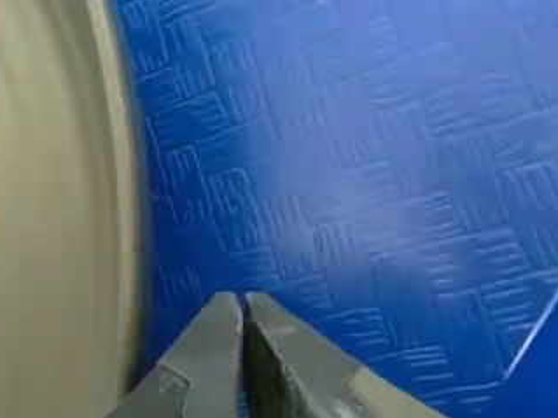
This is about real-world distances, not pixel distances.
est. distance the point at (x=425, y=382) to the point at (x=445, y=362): 0.005 metres
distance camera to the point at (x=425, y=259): 0.108 metres
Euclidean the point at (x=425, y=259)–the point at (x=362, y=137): 0.025 metres
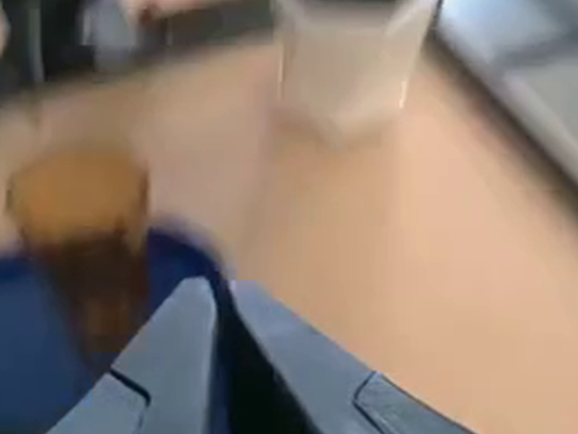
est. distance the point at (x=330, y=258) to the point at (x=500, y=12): 2.237 metres
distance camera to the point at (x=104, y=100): 0.756 metres
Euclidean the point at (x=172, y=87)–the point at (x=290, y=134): 0.145 metres
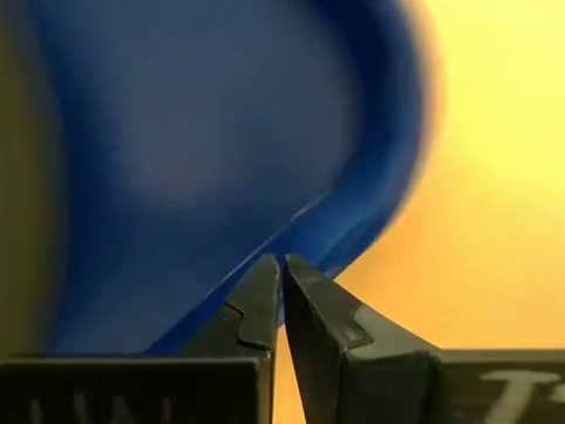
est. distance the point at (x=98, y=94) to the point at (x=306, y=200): 0.094 metres
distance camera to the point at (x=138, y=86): 0.148 metres
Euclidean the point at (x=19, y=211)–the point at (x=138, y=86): 0.070 metres
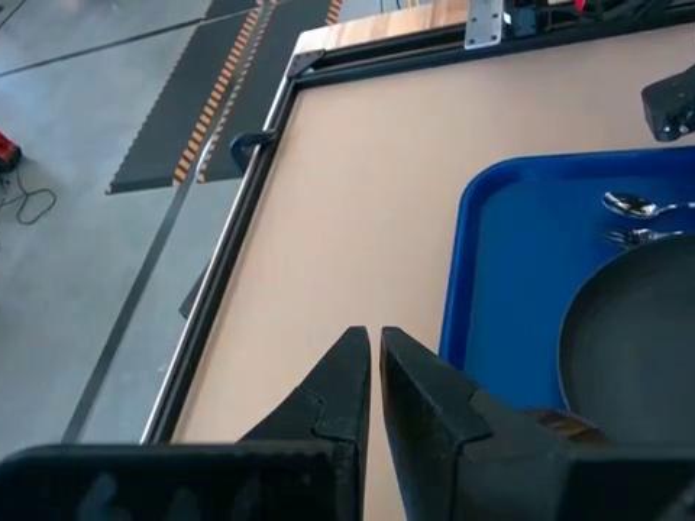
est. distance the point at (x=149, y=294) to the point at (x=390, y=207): 1.331 metres
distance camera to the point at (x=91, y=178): 2.302 metres
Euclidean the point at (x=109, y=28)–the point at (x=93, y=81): 0.745 metres
